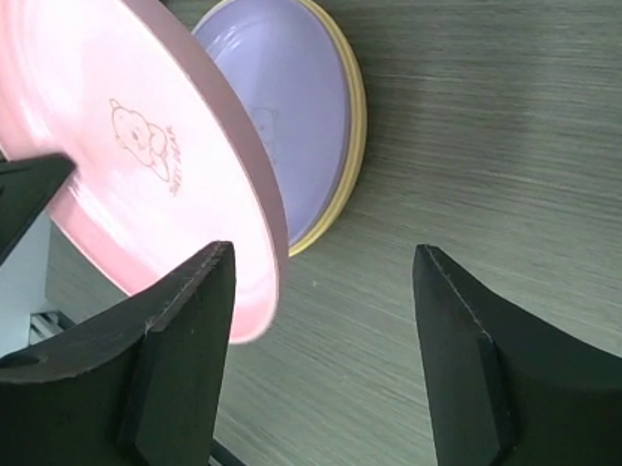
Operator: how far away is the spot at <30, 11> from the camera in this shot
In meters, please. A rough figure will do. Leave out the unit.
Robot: 0.24
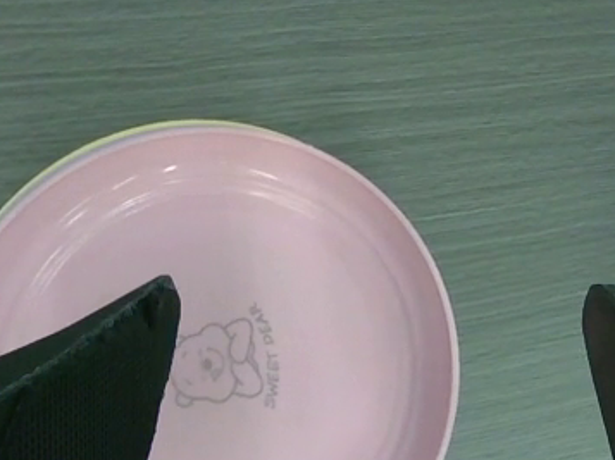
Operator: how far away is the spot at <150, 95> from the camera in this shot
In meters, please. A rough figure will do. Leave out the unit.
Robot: 0.35
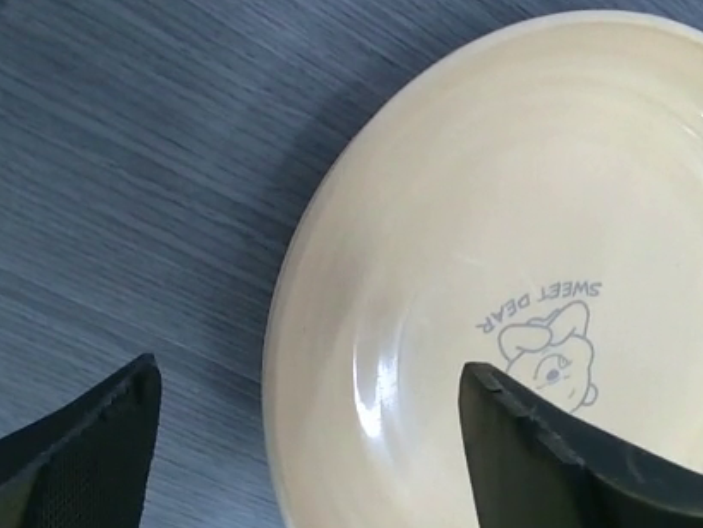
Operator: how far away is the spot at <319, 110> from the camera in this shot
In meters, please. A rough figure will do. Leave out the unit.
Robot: 0.20
